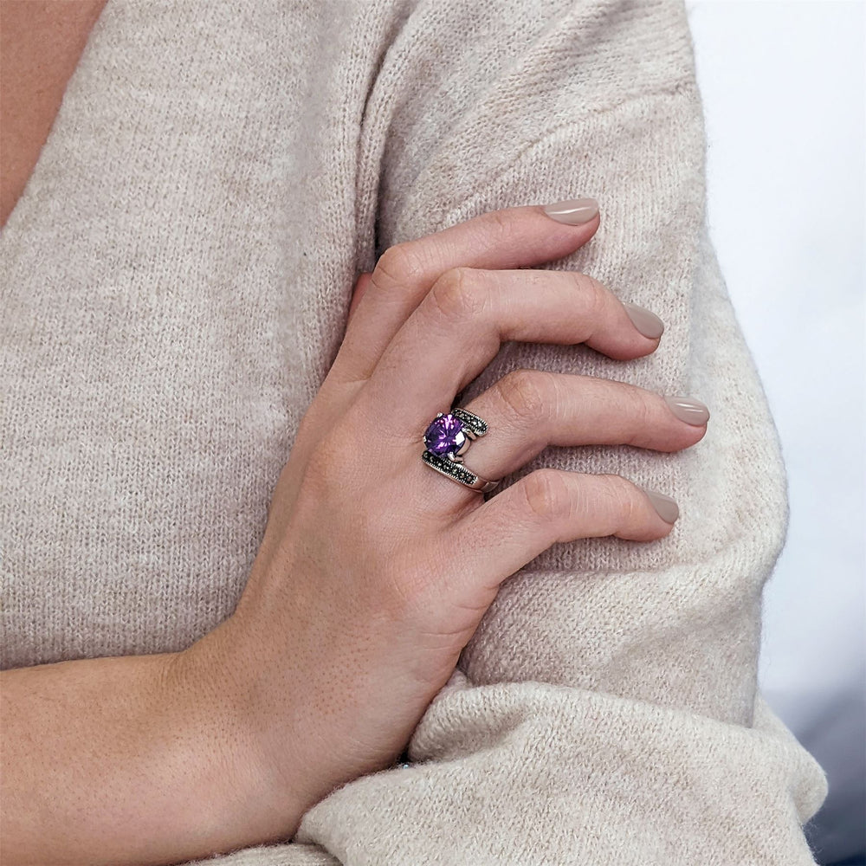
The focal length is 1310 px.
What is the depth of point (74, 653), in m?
0.357
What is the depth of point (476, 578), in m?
0.299
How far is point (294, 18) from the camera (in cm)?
37.5
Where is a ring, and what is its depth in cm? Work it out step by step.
Pixel: (455, 446)
Opposite edges: (443, 412), (468, 487)
Apparent size = √((468 − 443)² + (487 − 412)²) = 79 px
Actual size ≈ 1.8 cm
Distance from the camera = focal length × actual size / apparent size = 1310 × 1.8 / 79 = 29.8 cm
